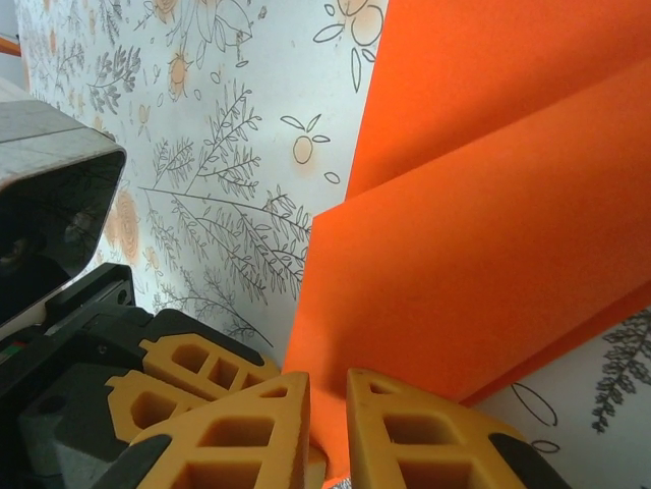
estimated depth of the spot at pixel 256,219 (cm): 13.9
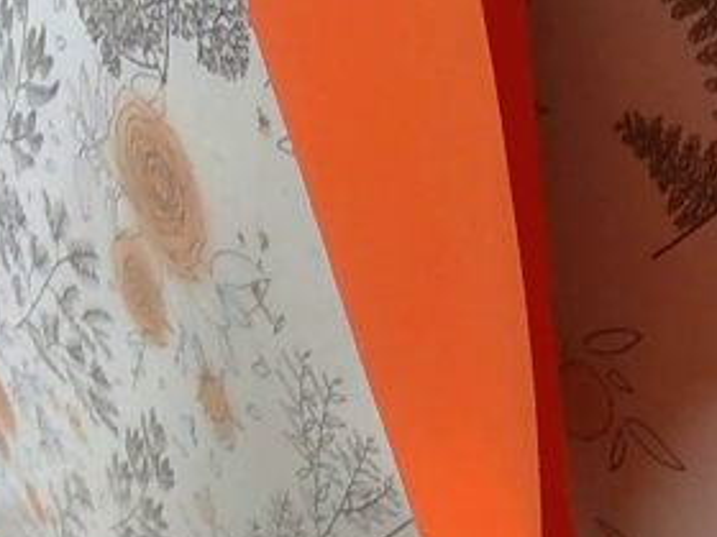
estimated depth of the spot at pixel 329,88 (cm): 14.8
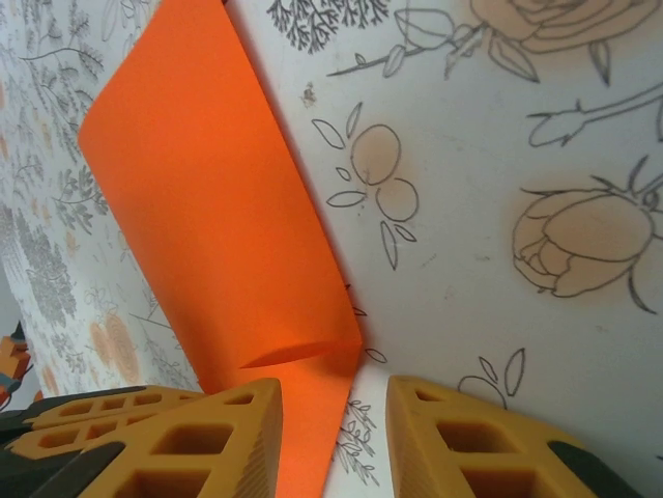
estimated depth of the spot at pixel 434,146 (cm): 7.3
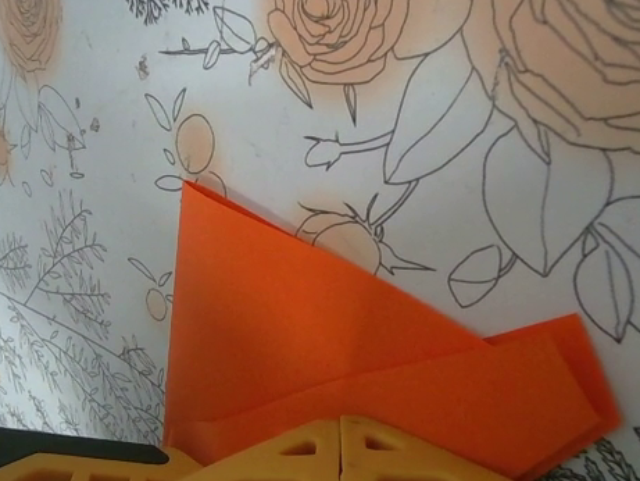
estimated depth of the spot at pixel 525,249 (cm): 6.7
